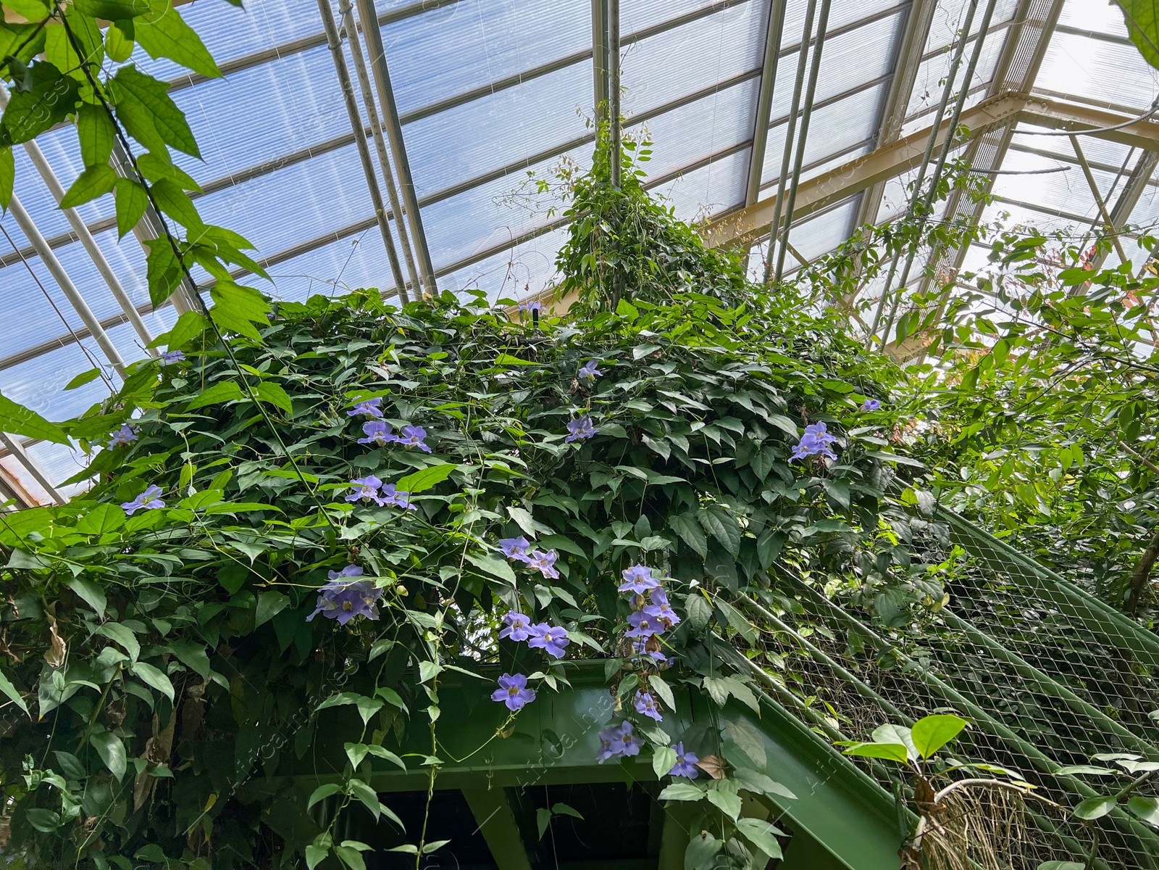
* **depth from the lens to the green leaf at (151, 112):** 107.9 centimetres
